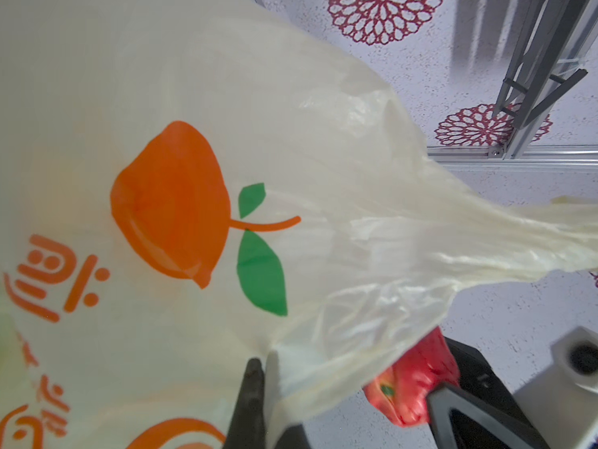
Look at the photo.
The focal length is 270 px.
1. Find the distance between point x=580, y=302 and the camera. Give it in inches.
24.1in.
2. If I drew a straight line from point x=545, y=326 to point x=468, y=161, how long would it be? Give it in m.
0.382m.
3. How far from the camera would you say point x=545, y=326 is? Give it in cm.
62.0cm.
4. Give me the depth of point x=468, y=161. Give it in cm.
74.0cm.
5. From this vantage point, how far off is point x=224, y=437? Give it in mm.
91mm.
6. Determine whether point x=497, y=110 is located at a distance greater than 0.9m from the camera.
No.
